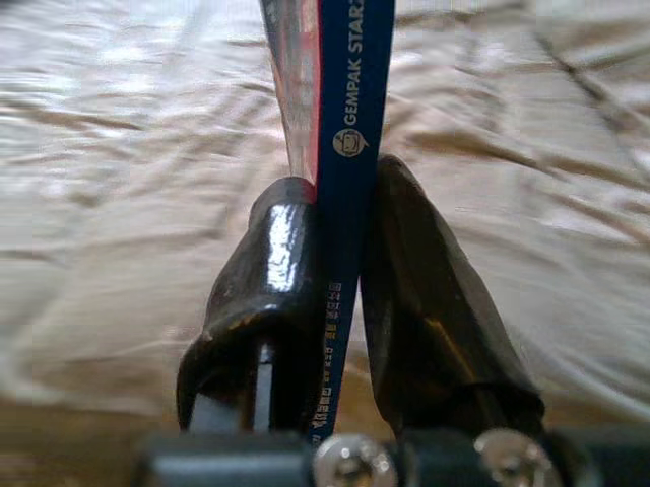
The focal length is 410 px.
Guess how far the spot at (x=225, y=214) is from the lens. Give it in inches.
That's 11.1 inches.
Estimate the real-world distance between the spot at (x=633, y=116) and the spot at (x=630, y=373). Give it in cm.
About 19.0 centimetres.
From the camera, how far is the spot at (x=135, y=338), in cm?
That's 23.2 centimetres.
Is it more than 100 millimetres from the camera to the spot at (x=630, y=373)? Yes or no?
yes
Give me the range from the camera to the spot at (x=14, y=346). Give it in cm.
About 23.4 centimetres from the camera.
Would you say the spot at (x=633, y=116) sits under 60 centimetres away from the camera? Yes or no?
yes
